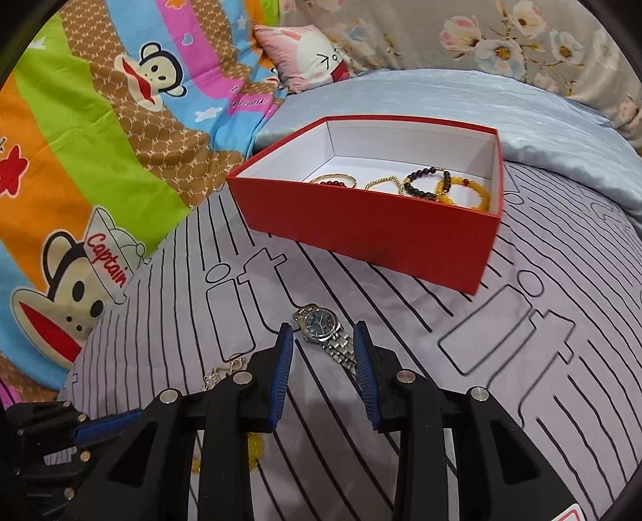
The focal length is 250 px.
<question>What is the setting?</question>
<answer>A bed with patterned bedding</answer>
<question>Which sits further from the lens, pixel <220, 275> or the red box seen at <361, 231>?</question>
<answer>pixel <220, 275></answer>
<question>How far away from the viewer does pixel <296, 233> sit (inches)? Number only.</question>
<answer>8.4</answer>
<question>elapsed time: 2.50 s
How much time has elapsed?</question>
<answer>The elapsed time is 2.50 s.</answer>
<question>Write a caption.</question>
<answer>A gripper reaches toward a silver watch lying near an open red box of bracelets.</answer>
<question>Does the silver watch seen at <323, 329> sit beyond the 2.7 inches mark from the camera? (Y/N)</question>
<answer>Y</answer>
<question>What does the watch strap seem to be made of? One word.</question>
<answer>Metal</answer>
